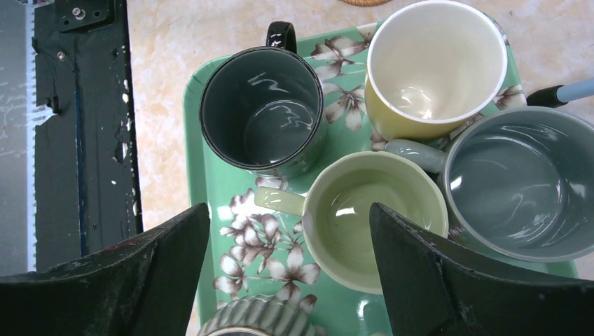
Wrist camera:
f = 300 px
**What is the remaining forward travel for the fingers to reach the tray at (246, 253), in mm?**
43 millimetres

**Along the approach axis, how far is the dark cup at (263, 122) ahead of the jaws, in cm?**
14.0 centimetres

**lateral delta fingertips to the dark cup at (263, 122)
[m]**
left: 0.028 metres

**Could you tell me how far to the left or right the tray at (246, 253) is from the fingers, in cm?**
left: 4.4 centimetres

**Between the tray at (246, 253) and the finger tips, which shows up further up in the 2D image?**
the finger tips

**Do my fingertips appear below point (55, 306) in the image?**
no

